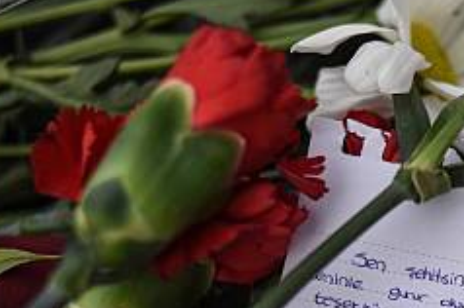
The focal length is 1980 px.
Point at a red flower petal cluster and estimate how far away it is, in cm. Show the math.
Pixel: (219, 104)
Opposite edges: (39, 139), (320, 166)
Span in the image = sqrt((320 - 39)^2 + (166 - 139)^2) = 282 px
Actual span: about 6.1 cm
Distance = focal length * actual span / span in the image = 1980 * 6.1 / 282 = 42.8 cm
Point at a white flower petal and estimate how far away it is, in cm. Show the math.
Pixel: (338, 38)
Opposite edges: (291, 49), (394, 32)
Span in the image = sqrt((394 - 291)^2 + (49 - 32)^2) = 104 px
Actual span: about 2.7 cm
Distance = focal length * actual span / span in the image = 1980 * 2.7 / 104 = 51.4 cm
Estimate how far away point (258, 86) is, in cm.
41.3
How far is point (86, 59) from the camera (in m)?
0.561
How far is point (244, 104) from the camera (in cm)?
41.2
